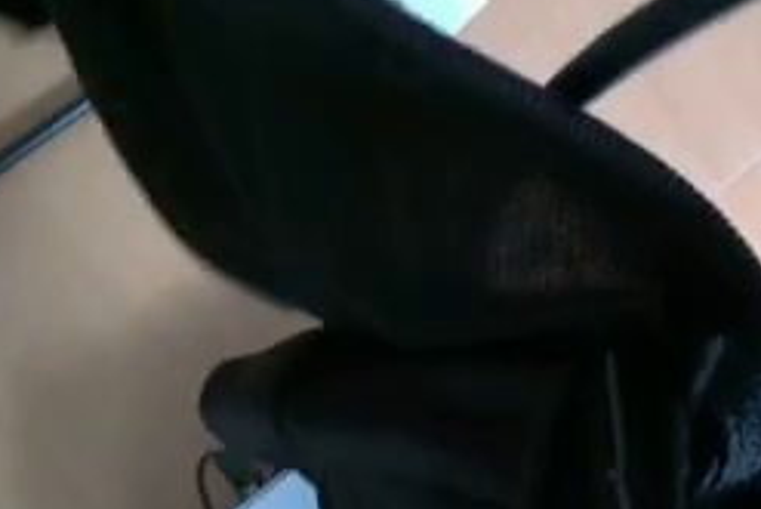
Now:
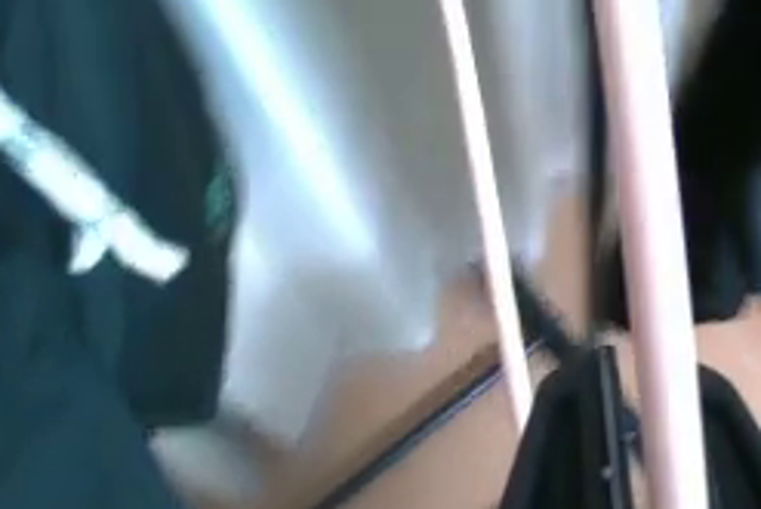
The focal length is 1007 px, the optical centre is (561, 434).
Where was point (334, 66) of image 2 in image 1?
out of view
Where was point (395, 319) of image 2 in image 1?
out of view
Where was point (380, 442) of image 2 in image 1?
out of view
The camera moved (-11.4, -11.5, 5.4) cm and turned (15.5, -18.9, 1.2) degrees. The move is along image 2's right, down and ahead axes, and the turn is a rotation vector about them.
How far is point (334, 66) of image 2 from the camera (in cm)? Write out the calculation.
Same point in image 1: out of view, so can't triangulate
Depth by eye ≈ 80.0 cm
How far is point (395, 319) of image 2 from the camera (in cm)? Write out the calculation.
Same point in image 1: out of view, so can't triangulate
Depth by eye ≈ 117.3 cm
